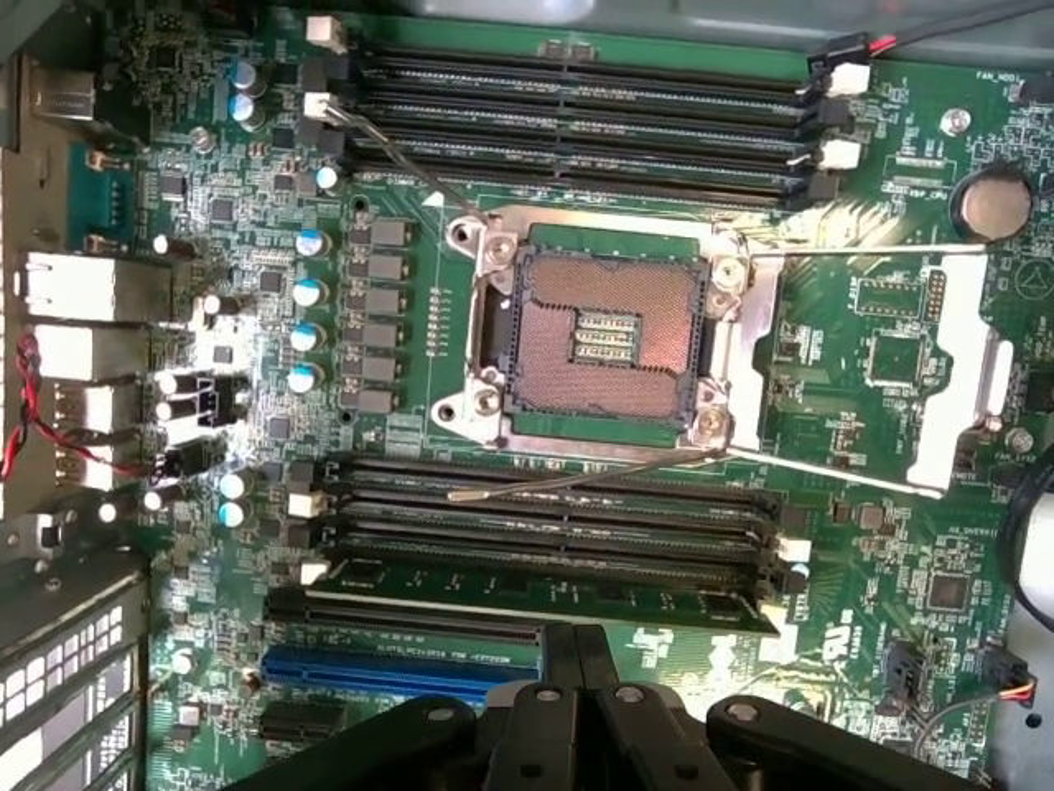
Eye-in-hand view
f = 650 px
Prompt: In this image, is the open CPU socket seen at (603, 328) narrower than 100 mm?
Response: Yep.

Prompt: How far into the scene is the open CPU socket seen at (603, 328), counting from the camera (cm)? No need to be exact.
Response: Approximately 20 cm.

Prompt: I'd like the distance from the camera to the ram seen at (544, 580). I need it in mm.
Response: Close to 203 mm.

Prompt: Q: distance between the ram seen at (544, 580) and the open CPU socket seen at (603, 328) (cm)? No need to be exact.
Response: Somewhere around 8 cm.

